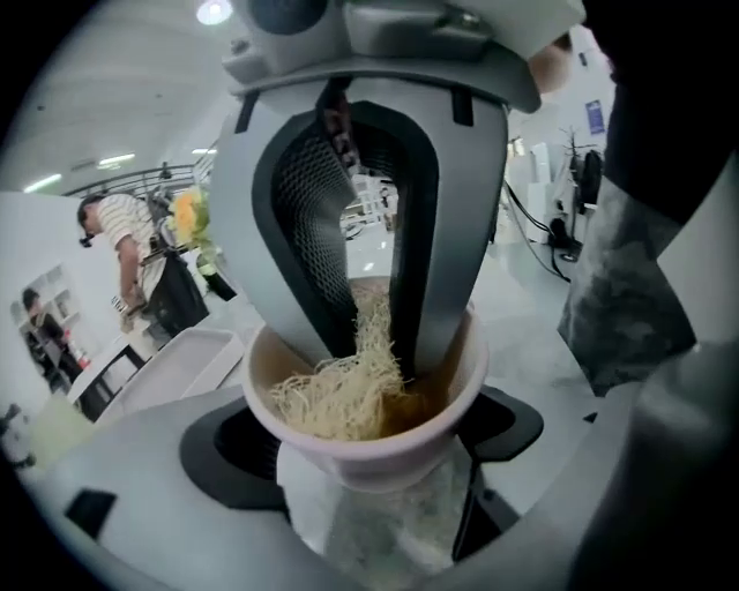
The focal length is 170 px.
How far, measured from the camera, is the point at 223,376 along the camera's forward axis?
0.521ft

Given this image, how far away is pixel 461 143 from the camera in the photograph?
1.57 inches

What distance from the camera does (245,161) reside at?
0.141ft

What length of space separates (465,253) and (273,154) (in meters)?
0.072

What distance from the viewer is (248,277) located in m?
0.057

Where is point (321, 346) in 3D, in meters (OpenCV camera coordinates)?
(-0.018, 0.020, 0.062)

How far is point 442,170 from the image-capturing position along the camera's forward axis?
0.141 feet

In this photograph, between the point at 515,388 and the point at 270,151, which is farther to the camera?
the point at 515,388

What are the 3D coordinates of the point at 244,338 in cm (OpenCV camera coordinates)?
(-19.8, 7.1, 23.5)

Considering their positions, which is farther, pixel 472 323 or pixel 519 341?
pixel 519 341

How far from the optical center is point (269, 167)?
46mm

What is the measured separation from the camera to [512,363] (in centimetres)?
11.6

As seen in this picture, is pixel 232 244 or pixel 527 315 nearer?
pixel 232 244

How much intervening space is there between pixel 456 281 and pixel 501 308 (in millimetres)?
177

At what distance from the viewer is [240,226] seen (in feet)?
0.167

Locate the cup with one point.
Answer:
(381, 455)

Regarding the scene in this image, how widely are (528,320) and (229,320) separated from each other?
0.497 meters
